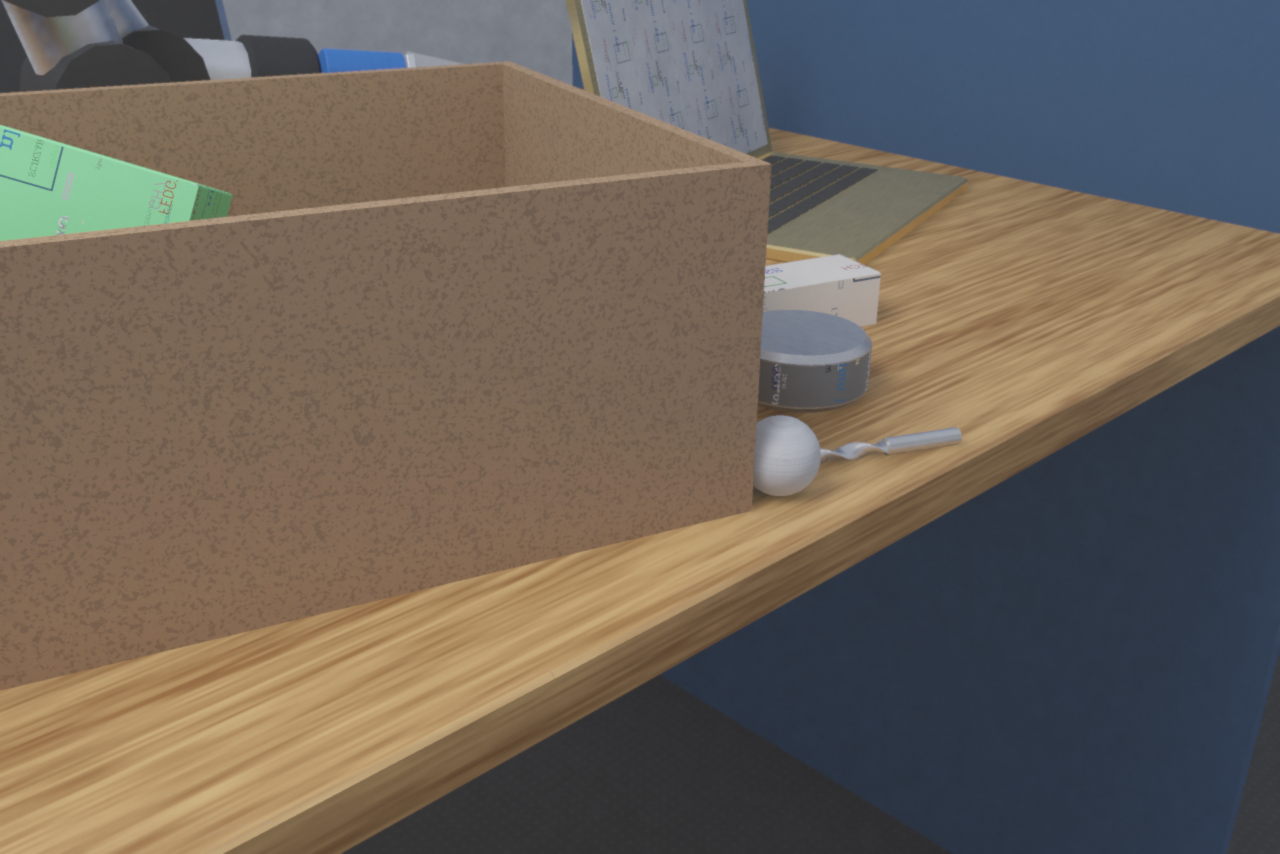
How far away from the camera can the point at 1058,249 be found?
1.050m

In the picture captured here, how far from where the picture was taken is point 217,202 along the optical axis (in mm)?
542

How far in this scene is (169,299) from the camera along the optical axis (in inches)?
18.44

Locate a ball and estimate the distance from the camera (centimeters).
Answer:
[784, 456], 62.6 centimeters

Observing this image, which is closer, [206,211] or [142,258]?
[142,258]

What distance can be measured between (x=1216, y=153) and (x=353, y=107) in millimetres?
755

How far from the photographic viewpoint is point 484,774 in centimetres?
170.0

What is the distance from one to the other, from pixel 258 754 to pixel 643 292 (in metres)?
0.241

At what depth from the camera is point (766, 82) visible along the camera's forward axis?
1456mm

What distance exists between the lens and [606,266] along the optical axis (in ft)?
1.792

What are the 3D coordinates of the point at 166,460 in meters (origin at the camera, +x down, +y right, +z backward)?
(0.013, -0.178, -0.490)

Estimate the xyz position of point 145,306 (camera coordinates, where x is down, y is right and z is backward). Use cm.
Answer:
(-4.3, -17.6, -46.6)

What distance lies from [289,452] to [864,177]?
816mm

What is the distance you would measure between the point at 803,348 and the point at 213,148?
1.156 feet

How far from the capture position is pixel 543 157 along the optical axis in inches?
30.15

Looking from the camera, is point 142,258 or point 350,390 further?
point 350,390

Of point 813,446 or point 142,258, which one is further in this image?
point 813,446

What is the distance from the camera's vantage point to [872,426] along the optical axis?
0.729m
